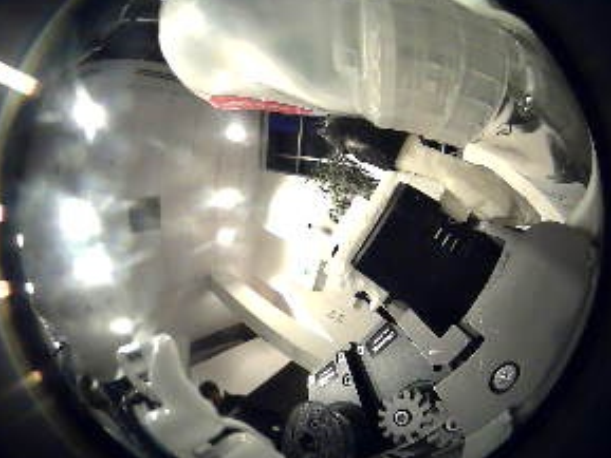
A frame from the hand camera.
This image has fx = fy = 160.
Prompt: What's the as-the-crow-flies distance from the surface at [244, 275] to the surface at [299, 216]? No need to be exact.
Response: 264 cm

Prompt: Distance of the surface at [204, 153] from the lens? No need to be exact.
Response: 283 cm

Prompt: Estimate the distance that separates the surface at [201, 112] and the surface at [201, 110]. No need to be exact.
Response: 5 cm

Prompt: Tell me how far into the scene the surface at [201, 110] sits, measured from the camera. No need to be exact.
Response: 240 cm

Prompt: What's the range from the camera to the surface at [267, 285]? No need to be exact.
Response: 476 cm

